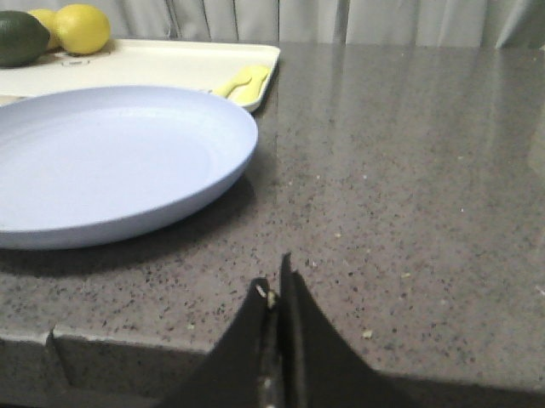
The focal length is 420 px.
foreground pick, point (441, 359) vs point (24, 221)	Point (441, 359).
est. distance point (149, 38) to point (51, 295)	25 inches.
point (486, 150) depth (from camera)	14 inches.
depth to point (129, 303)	8 inches.
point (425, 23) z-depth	27 inches.
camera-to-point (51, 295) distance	8 inches.
